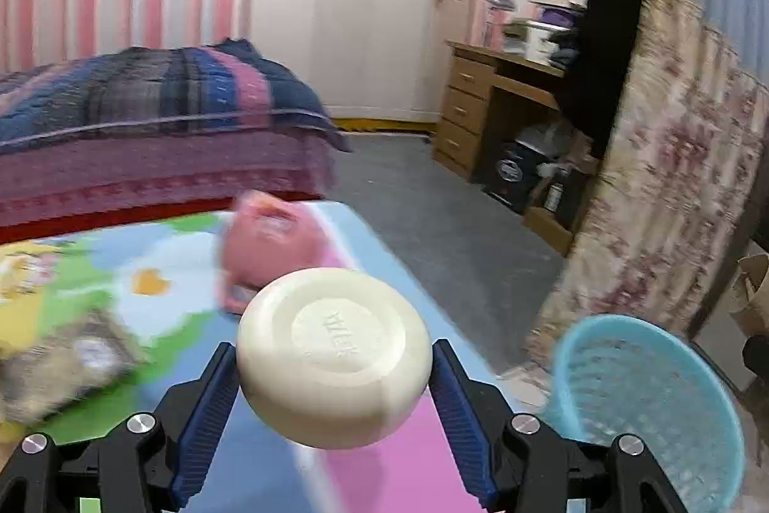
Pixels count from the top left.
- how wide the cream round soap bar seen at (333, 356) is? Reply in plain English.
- To fit around the cream round soap bar seen at (333, 356), the fingers should spread 55 millimetres.
